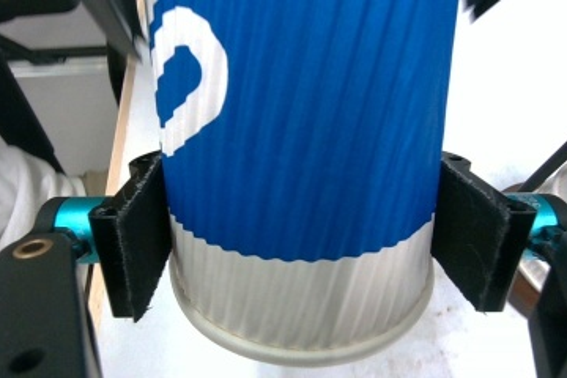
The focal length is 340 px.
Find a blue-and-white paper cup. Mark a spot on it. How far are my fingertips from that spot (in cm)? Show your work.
Where the fingertips would meet: at (294, 208), depth ≈ 11.2 cm
Blue-and-white paper cup: at (301, 84), depth ≈ 6.2 cm
Ahead = object depth - fingertip depth = 6.2 - 11.2 = -5.0 cm
Right of the fingertips ≈ -0.3 cm
Down from the fingertips ≈ -2.5 cm
Total distance = sqrt(ahead^2 + right^2 + down^2) = sqrt((-5.0)^2 + (-0.3)^2 + (-2.5)^2) = 5.6 cm
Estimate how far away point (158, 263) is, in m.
0.095
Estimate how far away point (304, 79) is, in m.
0.061
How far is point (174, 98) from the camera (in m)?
0.072
